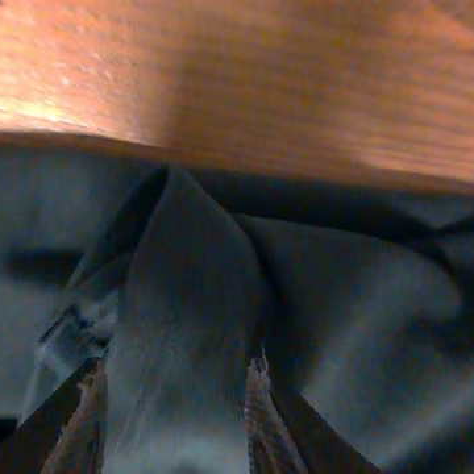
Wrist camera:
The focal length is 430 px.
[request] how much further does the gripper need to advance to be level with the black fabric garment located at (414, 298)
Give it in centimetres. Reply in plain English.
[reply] Along the gripper's pointing direction, the black fabric garment located at (414, 298) lies ahead of the fingertips by 4.9 centimetres.
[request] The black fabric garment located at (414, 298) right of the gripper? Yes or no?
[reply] yes
